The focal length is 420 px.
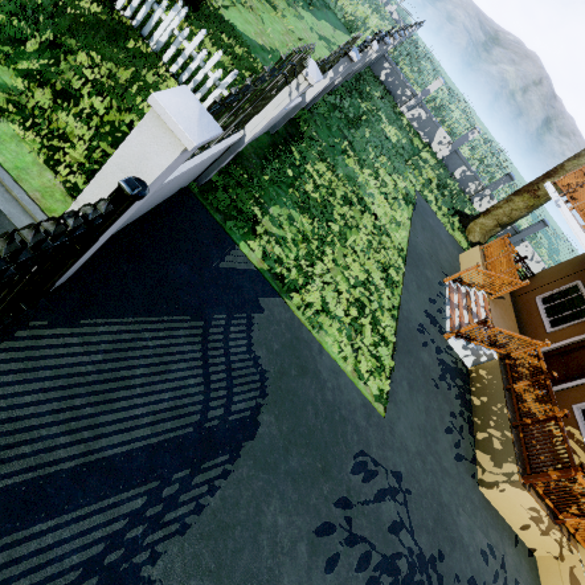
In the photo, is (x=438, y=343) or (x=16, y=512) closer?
(x=16, y=512)

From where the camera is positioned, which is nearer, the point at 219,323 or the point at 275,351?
the point at 219,323

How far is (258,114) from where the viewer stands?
572 cm

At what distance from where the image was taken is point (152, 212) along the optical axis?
562 cm

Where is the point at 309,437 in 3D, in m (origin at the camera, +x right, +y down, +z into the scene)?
(0.19, 1.94, 6.14)

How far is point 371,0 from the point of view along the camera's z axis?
122 feet

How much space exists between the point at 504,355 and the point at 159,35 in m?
10.9

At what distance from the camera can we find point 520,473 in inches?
358

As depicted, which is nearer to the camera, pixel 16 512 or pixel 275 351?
pixel 16 512

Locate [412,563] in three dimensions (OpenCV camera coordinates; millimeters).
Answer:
(1633, 3750, 6689)

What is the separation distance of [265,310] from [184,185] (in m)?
2.30

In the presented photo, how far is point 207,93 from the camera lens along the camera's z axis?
756 centimetres

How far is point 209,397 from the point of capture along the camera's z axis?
16.7 ft

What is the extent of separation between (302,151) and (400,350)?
17.1 ft

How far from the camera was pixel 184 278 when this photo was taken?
5566mm

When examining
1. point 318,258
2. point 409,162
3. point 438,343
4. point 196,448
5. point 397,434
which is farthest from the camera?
point 409,162

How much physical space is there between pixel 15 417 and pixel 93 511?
3.39ft

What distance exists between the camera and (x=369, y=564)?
6009 millimetres

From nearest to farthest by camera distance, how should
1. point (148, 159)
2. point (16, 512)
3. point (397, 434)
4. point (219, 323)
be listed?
point (148, 159) < point (16, 512) < point (219, 323) < point (397, 434)

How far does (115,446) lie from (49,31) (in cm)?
559

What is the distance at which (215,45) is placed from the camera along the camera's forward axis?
862cm

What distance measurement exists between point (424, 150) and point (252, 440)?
68.0 feet

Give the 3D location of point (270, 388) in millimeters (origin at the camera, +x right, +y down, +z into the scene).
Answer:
(-325, 1271, 5960)
